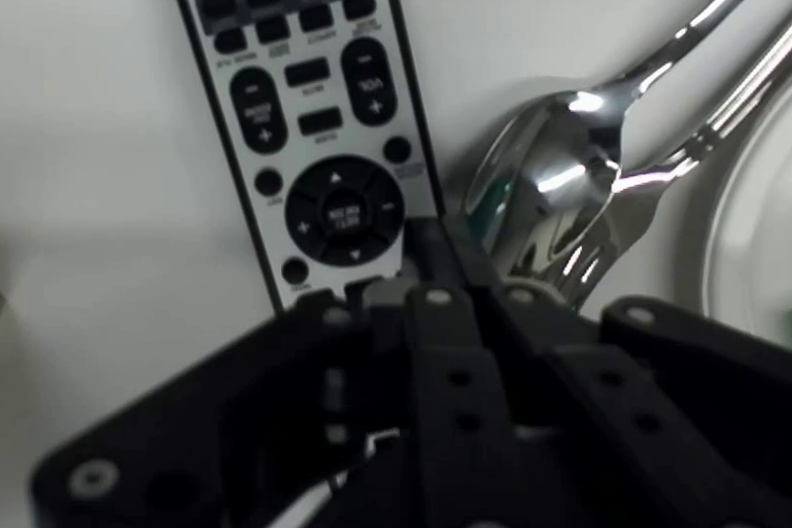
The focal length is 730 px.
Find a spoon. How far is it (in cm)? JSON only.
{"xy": [544, 174], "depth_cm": 19.0}
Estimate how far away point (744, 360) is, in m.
0.108
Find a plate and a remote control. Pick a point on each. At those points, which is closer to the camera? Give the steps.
Plate: pixel (728, 223), depth ≈ 19.7 cm
Remote control: pixel (307, 54), depth ≈ 17.5 cm
Compare the depths: 17.5 < 19.7
Answer: remote control
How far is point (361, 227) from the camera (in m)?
0.188
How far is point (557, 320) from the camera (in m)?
0.120
